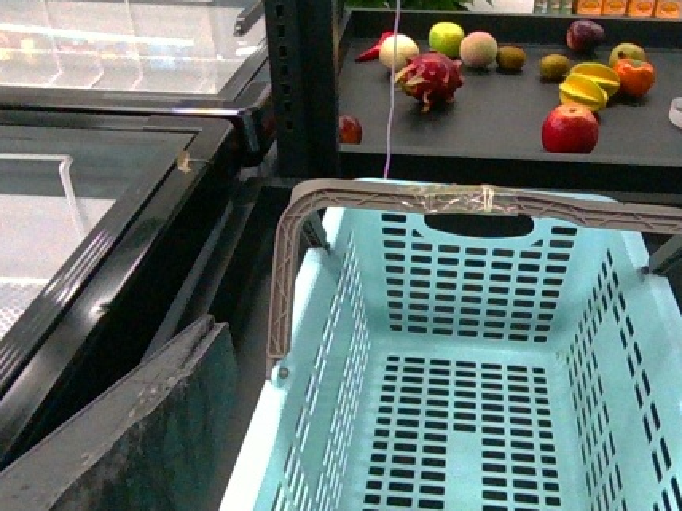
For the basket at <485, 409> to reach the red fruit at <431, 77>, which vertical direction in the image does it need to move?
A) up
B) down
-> A
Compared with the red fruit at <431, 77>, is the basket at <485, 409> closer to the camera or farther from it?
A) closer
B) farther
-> A
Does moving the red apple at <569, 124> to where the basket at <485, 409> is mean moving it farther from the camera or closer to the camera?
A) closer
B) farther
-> A
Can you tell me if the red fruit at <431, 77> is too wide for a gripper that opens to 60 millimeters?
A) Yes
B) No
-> A
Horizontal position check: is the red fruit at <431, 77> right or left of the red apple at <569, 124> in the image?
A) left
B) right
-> A
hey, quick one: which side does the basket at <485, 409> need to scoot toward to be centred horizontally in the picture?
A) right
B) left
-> B
